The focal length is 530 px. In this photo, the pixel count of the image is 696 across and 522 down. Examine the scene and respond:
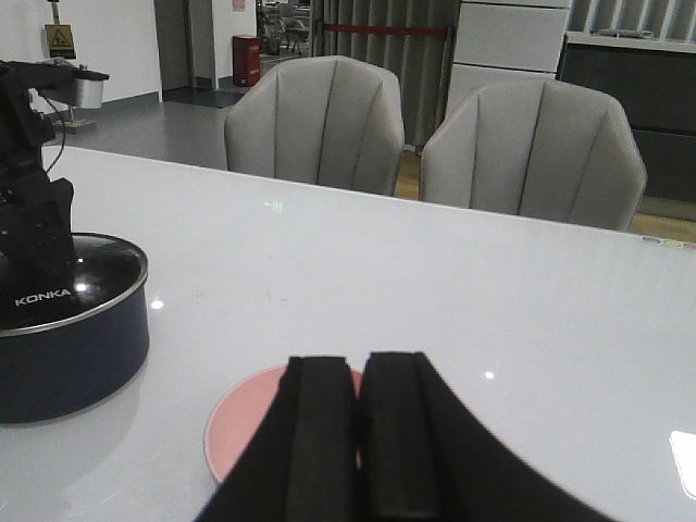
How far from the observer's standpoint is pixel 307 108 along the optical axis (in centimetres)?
147.4

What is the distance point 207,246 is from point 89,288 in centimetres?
30.8

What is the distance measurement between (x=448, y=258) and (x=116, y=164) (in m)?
0.66

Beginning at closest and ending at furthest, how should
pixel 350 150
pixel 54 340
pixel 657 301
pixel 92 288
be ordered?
pixel 54 340, pixel 92 288, pixel 657 301, pixel 350 150

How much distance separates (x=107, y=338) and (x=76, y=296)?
0.04 meters

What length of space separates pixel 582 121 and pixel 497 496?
1341mm

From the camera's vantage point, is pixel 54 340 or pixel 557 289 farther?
pixel 557 289

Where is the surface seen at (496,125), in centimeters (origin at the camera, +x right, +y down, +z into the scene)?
(37.0, -30.0, 131.2)

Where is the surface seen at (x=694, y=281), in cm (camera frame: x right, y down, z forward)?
(46.4, 4.3, 71.8)

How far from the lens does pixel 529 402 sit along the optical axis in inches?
18.76

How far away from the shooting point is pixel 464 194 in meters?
1.34

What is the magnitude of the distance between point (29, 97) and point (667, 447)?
0.56 metres

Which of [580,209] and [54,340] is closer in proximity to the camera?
[54,340]

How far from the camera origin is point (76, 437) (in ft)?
1.33

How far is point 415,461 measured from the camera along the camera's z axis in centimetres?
7.9

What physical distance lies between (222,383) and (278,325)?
0.338ft

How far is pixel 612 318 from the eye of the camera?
2.030ft

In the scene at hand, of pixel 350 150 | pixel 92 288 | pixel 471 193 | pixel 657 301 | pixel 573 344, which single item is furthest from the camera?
pixel 350 150

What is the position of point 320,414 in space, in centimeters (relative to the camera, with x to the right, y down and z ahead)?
(-0.4, 2.8, 8.9)

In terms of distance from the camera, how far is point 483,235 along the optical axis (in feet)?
2.69

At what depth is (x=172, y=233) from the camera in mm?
757

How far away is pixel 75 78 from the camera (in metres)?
0.41

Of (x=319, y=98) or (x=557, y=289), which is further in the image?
(x=319, y=98)
